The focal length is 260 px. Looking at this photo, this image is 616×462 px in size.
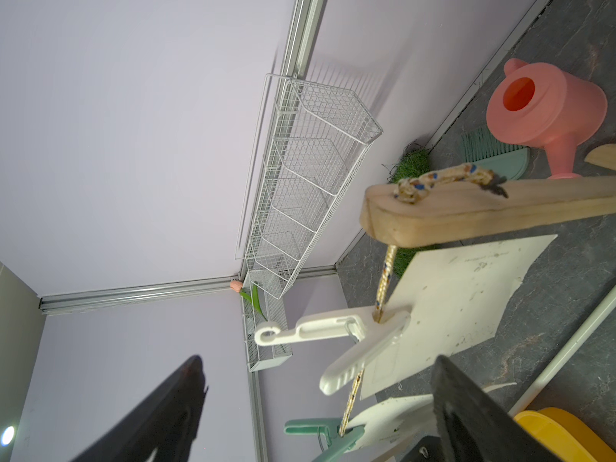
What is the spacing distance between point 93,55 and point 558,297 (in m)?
0.736

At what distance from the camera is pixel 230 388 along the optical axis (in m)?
0.819

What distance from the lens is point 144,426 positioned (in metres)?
0.070

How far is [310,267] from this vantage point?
107.0cm

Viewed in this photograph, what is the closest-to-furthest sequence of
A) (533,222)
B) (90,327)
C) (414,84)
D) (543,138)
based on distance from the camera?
(533,222) < (543,138) < (414,84) < (90,327)

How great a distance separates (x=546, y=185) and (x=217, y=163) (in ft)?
1.605

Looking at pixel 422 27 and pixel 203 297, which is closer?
pixel 422 27

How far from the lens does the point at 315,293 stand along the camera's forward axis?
106.2cm

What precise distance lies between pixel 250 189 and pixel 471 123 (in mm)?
486

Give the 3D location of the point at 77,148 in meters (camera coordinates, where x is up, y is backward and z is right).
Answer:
(0.124, -0.422, -0.369)

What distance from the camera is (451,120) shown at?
1.804 ft

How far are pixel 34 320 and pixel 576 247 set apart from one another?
1.243m

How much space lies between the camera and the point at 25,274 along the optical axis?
26.52 inches

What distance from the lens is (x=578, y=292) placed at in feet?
1.246

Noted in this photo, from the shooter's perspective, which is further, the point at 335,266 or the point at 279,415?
the point at 335,266

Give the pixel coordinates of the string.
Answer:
[384,275]

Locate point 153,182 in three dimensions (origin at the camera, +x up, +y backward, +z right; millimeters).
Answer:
(89, -512, -302)

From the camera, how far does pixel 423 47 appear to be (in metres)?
0.413
